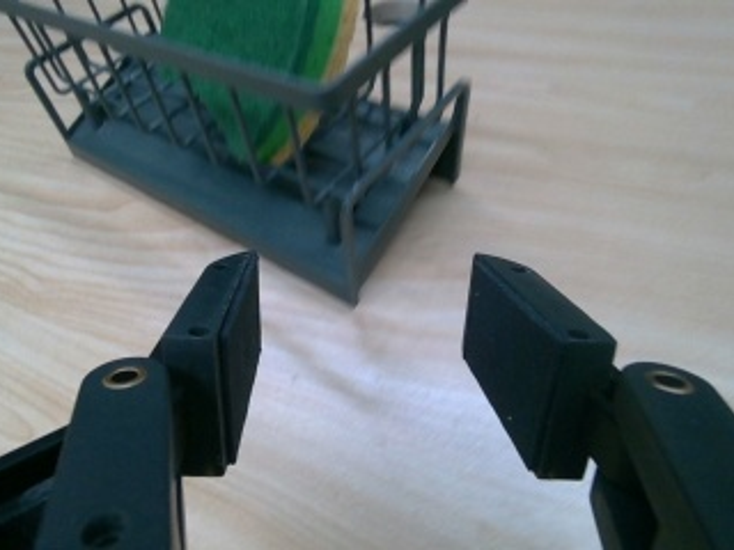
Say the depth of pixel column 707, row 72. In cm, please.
31.4 cm.
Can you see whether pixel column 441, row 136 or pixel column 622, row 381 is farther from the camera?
Pixel column 441, row 136.
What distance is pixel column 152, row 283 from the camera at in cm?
23.7 cm.
